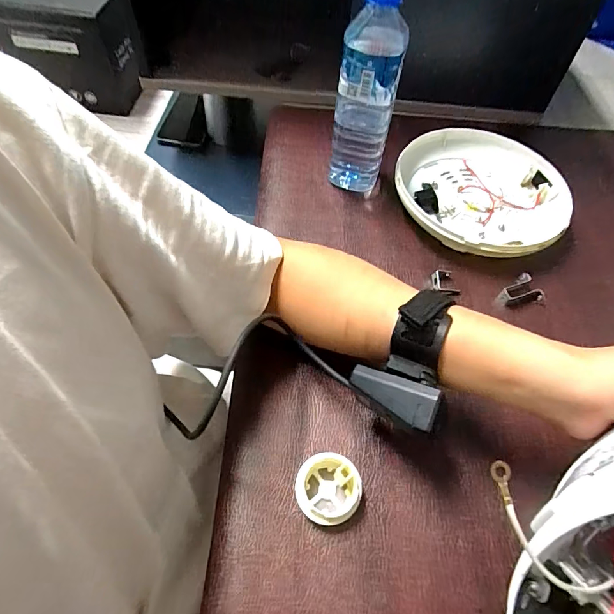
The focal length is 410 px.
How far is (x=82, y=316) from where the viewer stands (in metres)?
0.201

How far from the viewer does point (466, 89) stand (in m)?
0.571

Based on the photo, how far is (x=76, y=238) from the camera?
0.643 ft

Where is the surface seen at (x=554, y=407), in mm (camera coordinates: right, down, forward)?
(153, 62, 249)

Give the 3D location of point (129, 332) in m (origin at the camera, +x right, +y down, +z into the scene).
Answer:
(-0.102, 0.015, 0.241)

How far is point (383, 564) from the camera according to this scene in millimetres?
293

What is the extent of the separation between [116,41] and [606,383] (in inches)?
30.22

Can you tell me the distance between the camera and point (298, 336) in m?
0.333

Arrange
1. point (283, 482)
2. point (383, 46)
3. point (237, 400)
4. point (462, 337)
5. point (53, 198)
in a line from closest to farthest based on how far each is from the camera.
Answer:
1. point (53, 198)
2. point (462, 337)
3. point (283, 482)
4. point (237, 400)
5. point (383, 46)

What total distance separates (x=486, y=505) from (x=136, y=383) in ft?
0.887

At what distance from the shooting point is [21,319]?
17.3 centimetres

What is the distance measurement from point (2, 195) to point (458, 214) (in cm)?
44.0

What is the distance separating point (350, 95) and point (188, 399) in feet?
1.125

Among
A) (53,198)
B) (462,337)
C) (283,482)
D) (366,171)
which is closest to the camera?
(53,198)

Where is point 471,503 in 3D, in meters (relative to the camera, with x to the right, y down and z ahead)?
(0.127, 0.151, 0.316)

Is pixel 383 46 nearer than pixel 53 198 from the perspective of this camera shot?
No

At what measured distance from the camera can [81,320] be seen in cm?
20.1

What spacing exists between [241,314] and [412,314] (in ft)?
0.409

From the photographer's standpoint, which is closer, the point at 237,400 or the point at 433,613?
the point at 433,613

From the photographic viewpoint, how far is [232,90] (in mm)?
594

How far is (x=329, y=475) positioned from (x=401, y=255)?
0.820 ft

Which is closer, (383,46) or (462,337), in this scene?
(462,337)

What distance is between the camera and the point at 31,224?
178 millimetres
